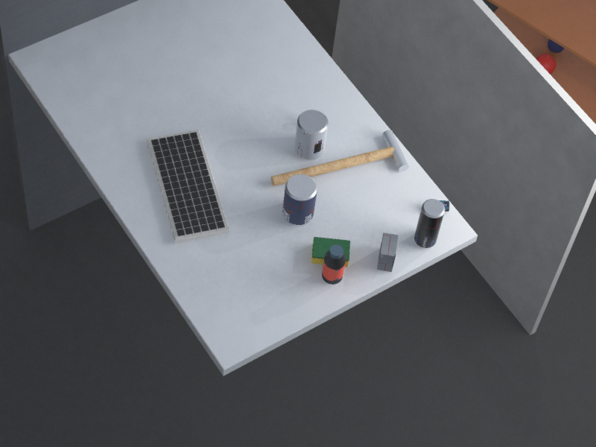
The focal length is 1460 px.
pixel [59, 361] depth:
4.06 m
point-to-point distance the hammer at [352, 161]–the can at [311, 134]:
0.13 m
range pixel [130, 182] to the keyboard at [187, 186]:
0.14 m
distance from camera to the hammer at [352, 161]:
3.50 m
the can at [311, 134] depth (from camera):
3.43 m
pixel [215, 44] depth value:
3.70 m
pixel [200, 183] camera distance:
3.44 m
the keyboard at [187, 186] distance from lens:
3.43 m
